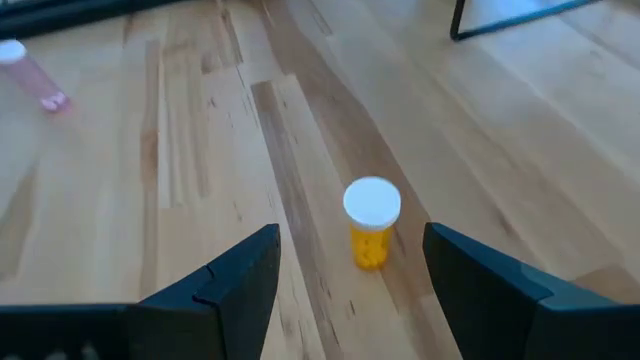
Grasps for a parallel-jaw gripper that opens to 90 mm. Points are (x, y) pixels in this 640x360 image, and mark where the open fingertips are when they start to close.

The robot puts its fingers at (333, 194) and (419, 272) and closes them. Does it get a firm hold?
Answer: Yes

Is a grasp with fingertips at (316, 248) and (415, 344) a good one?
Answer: No

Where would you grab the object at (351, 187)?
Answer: [[324, 227], [417, 233]]

